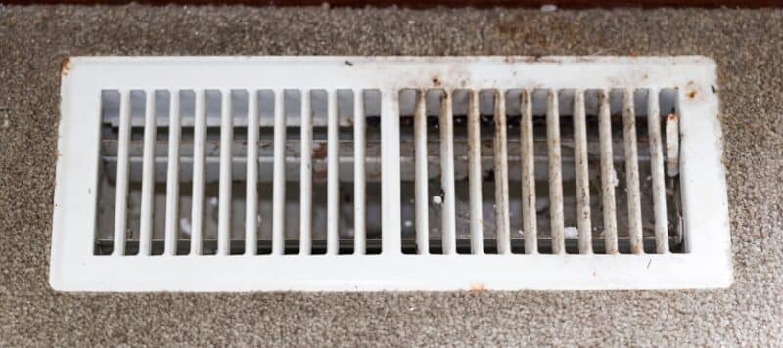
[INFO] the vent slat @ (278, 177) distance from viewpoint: 64 centimeters
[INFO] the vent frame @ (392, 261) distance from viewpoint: 64 centimeters
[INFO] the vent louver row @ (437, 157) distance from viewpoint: 67 centimeters
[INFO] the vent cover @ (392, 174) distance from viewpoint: 64 centimeters
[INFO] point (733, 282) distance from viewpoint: 65 centimeters
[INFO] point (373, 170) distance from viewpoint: 68 centimeters
